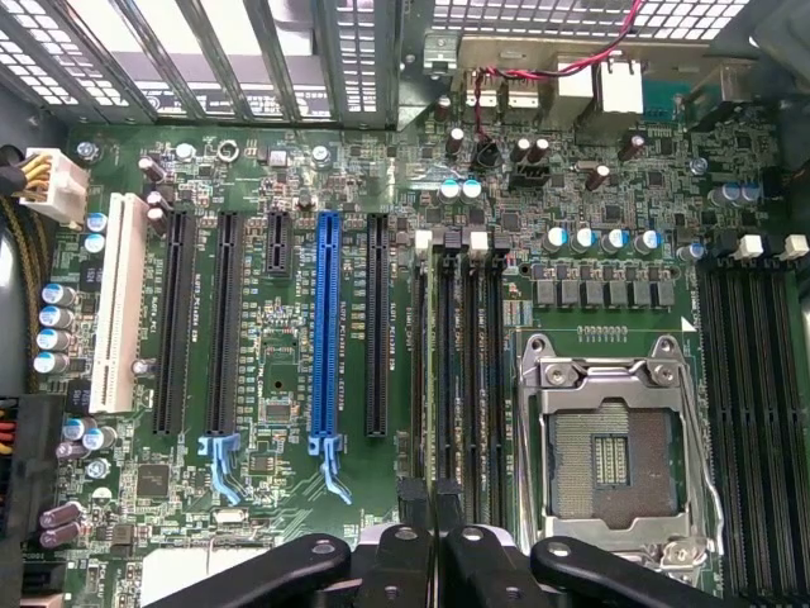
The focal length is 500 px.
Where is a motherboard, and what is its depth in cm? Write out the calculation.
Pixel: (338, 323)
Edges: (51, 366), (703, 351)
Apparent size = sqrt((703 - 51)^2 + (366 - 351)^2) = 652 px
Physical size ≈ 27.0 cm
Depth = focal length * physical size / apparent size = 500 * 27.0 / 652 = 20.7 cm
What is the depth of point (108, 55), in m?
0.176
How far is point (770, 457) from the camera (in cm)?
20.6
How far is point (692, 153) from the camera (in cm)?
23.0
